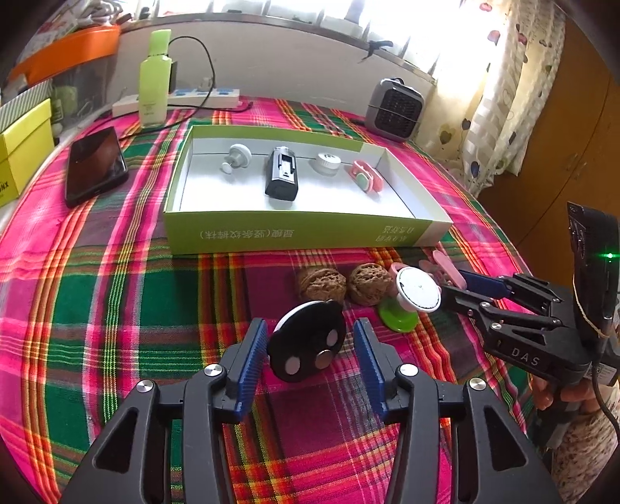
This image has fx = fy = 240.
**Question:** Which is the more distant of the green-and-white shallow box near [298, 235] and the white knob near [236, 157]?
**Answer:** white knob

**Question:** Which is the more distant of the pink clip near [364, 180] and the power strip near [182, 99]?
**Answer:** power strip

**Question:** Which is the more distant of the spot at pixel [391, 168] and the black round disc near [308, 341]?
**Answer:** spot at pixel [391, 168]

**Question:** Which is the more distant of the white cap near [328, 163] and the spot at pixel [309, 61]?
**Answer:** spot at pixel [309, 61]

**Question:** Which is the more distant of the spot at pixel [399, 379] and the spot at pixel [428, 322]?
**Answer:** spot at pixel [428, 322]

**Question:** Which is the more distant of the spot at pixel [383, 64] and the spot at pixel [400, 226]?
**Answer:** spot at pixel [383, 64]

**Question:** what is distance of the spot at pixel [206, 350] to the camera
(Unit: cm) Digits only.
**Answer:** 11.2

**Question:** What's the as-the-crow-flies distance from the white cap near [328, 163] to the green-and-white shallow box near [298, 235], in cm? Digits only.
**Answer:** 12.3

